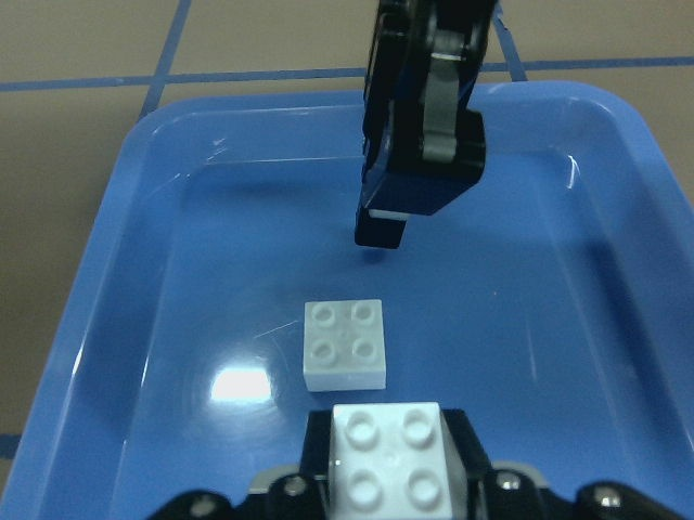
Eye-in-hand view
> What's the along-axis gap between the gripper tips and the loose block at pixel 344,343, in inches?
1.6 in ahead.
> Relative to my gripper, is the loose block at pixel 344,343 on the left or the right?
For the loose block at pixel 344,343, it's left.
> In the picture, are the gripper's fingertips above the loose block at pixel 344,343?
No.
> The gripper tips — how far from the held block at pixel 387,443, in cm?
2.3 cm in a straight line.
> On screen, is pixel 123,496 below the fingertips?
Yes.
